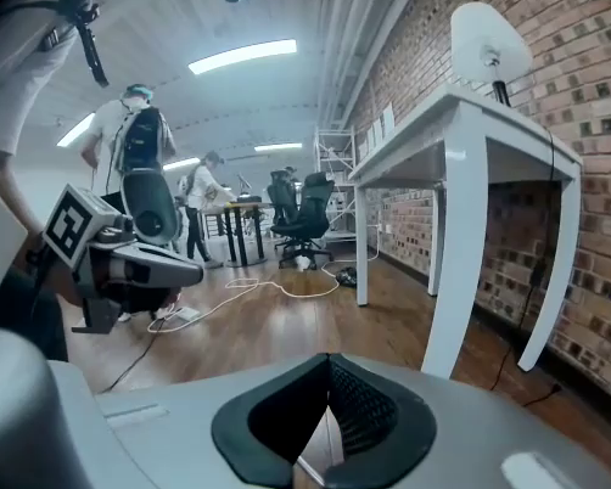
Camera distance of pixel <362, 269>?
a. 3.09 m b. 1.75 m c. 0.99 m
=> c
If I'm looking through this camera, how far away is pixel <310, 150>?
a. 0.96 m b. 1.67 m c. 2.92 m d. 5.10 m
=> d
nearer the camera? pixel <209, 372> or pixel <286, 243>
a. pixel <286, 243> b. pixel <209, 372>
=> b
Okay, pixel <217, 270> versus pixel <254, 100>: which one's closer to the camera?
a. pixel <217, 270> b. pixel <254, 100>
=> a
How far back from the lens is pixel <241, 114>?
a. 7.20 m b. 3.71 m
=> b
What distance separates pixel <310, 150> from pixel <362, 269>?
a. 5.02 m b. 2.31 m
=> a
